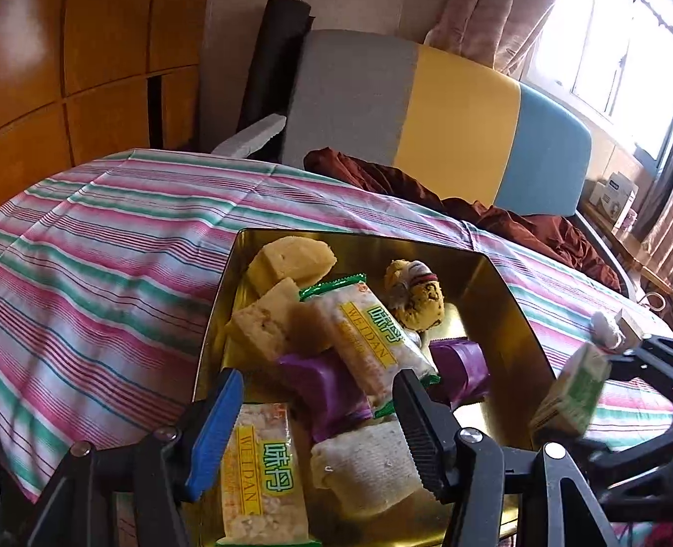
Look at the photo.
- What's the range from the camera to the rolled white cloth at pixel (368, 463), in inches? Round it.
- approximately 6 inches
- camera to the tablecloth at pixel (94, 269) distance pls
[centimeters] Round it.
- approximately 27 centimeters
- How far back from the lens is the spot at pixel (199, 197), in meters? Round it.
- approximately 0.40 meters
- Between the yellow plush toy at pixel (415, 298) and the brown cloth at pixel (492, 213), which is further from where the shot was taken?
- the brown cloth
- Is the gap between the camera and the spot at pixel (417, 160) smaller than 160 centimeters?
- yes
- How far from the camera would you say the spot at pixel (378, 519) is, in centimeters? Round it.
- approximately 15 centimeters
